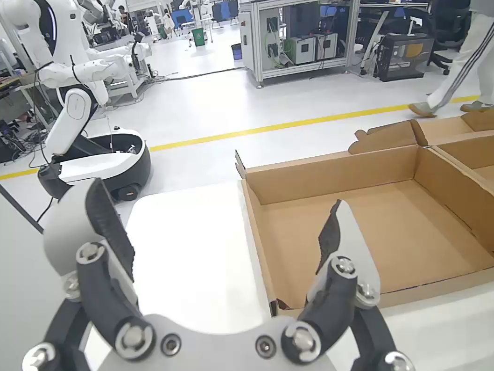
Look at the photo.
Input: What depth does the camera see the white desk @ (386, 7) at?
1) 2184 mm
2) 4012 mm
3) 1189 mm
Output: 1)
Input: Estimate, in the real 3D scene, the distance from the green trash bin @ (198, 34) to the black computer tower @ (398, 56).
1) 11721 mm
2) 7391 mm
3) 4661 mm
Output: 3)
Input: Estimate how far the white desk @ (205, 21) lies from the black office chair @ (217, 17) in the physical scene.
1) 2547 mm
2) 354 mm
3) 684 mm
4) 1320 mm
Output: 2)
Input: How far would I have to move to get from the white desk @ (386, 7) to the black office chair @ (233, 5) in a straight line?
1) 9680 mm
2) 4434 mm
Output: 2)
